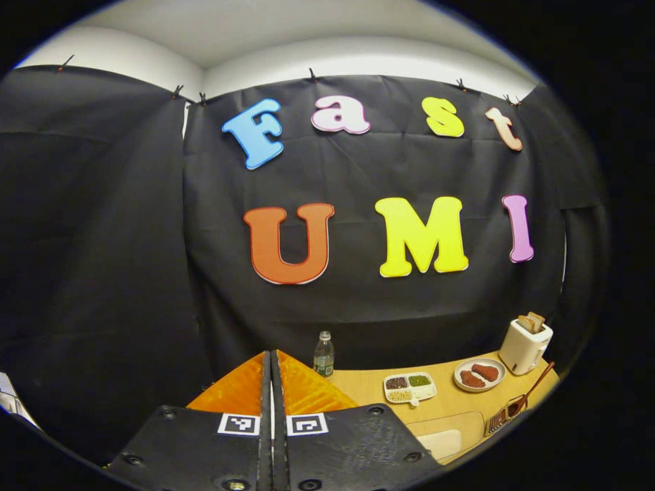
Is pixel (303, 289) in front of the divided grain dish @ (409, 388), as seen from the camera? no
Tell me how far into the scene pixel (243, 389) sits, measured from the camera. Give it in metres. 0.086 metres
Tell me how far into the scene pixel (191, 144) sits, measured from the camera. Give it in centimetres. 74.2 centimetres
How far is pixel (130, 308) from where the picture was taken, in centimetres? 48.3 centimetres
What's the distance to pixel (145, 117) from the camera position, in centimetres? 50.2 centimetres
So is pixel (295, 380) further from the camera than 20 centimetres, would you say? no
